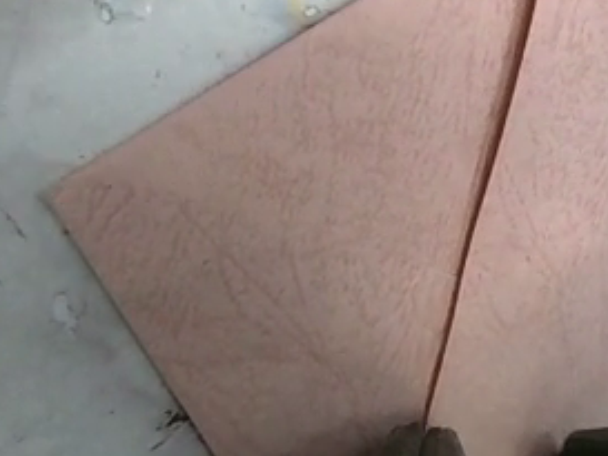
> Now find how far the surface at (x=352, y=403) is from the surface at (x=528, y=170). Give it in cm.
5.5
> What is the depth value of the surface at (x=600, y=301)? Give it in cm.
18.0
> How far is the surface at (x=226, y=370) from the surface at (x=426, y=274)? Give it in cm.
4.0
> How do the surface at (x=528, y=170) and the surface at (x=67, y=410) compare, which is closer to the camera?
surface at (x=67, y=410)
> Is distance camera to the surface at (x=226, y=370) smaller than 8.9 centimetres? Reply YES or NO.
NO.
> How far into the scene is the surface at (x=304, y=288), counting from the camera? Give it in cm.
13.1
